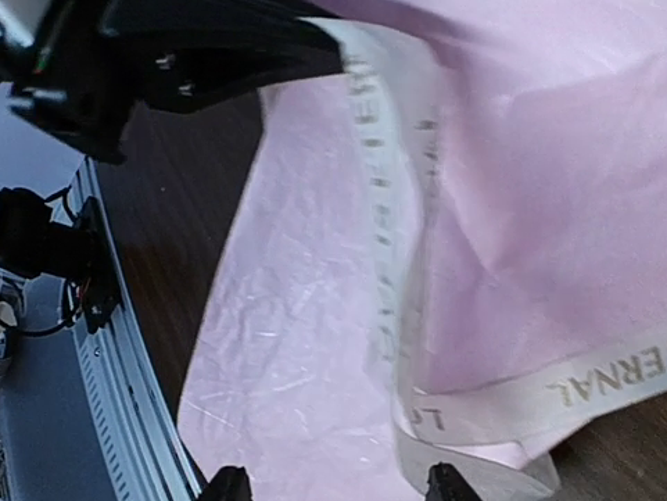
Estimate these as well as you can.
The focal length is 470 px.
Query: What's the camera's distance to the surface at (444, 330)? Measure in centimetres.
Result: 18.7 centimetres
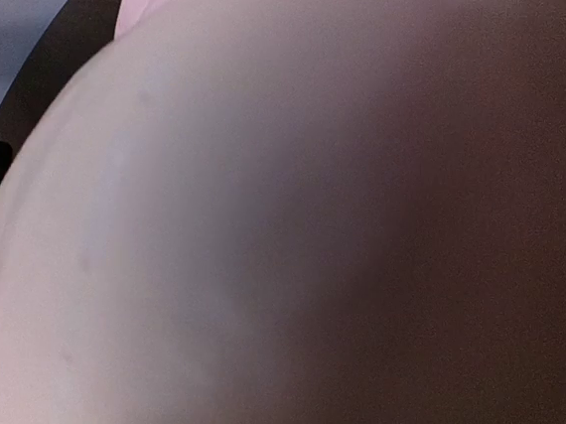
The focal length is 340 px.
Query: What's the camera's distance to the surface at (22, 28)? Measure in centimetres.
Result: 39.4 centimetres
